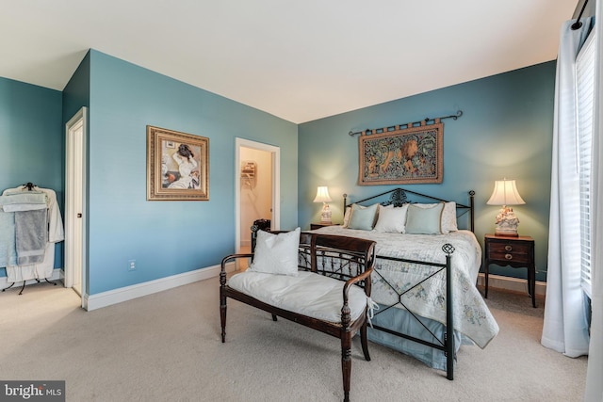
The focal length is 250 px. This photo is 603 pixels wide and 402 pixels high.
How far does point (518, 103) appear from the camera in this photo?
3113 mm

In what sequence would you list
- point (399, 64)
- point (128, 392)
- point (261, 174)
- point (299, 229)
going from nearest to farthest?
point (128, 392) < point (299, 229) < point (399, 64) < point (261, 174)

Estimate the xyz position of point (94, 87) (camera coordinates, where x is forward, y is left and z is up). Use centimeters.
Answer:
(267, 218, 120)

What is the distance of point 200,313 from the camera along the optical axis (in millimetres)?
2600

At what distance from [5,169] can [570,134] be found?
5986 millimetres

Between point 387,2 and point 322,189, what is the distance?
293cm

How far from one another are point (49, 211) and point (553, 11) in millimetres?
5868

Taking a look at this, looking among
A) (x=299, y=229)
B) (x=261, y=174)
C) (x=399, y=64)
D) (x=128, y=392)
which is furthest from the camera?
(x=261, y=174)

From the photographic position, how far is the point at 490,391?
1524 millimetres

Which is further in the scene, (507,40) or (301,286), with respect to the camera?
(507,40)

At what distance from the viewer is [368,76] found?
328cm

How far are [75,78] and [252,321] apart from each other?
3.58 m

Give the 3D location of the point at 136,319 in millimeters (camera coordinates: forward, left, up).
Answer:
(2451, 1599, -1148)

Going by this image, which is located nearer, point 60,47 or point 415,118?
point 60,47

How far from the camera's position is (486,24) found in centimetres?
230

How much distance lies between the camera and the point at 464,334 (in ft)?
5.37

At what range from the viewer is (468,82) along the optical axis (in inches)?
135

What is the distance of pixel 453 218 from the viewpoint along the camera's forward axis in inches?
126

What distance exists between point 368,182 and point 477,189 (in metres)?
1.51

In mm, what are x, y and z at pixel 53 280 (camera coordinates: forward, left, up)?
(3629, 3554, -1133)

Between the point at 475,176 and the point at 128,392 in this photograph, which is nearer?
the point at 128,392

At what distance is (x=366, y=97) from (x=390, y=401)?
3759mm

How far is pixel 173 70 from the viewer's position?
10.3 feet
